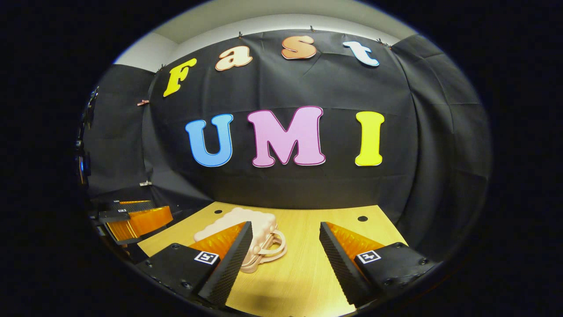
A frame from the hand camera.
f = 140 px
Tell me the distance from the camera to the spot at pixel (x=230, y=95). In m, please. approx. 0.616 m
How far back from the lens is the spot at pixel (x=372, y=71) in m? approx. 0.490 m
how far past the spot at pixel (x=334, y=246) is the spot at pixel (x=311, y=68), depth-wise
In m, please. approx. 0.451 m
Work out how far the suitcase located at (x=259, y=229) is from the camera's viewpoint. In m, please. approx. 0.417 m
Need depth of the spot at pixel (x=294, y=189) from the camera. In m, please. approx. 0.723 m
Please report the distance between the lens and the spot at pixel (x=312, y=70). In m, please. approx. 0.544 m
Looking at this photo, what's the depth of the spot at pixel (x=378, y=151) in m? approx. 0.583 m
